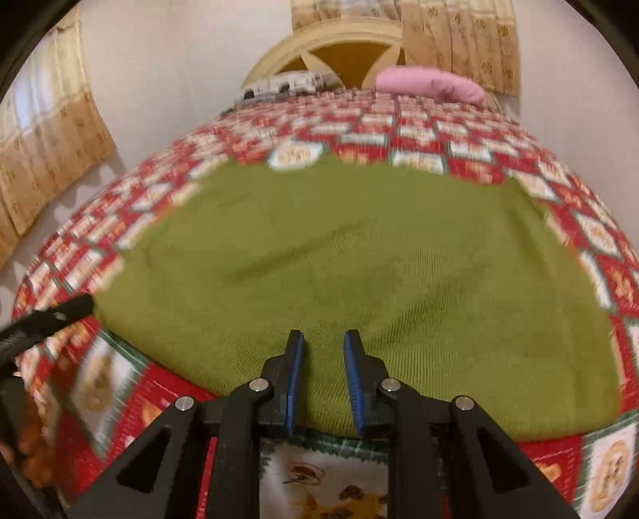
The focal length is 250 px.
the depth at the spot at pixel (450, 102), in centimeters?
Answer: 78.6 centimeters
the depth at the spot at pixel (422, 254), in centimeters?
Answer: 16.2 centimeters
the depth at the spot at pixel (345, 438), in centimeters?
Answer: 9.2 centimeters
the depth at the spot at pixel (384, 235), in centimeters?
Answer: 17.8 centimeters
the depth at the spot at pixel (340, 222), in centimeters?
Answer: 19.4 centimeters
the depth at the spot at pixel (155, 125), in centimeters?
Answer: 129.1 centimeters
